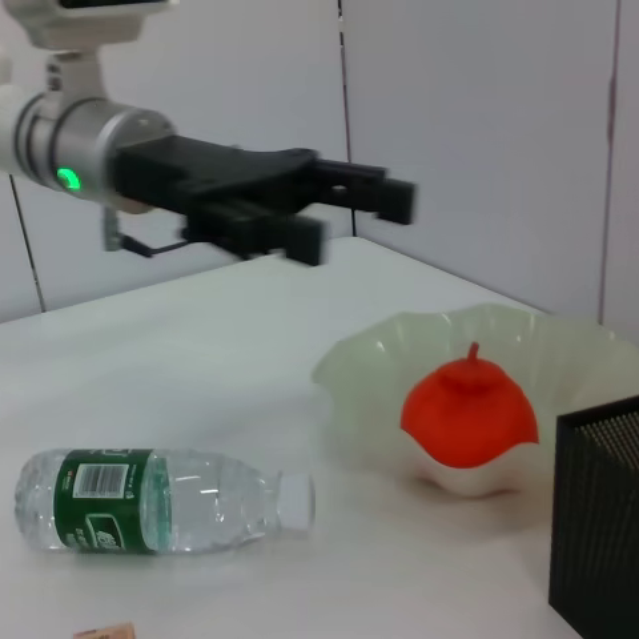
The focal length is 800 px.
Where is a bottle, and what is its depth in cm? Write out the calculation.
Location: (147, 502)
Edges: (16, 501), (313, 501)
Size in pixels = 313 − 16 = 297 px
Physical size ≈ 18.0 cm
Distance = focal length × physical size ÷ size in pixels = 800 × 18.0 ÷ 297 = 48.5 cm
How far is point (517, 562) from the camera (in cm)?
44.7
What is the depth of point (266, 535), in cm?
49.5
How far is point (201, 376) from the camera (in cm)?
71.3
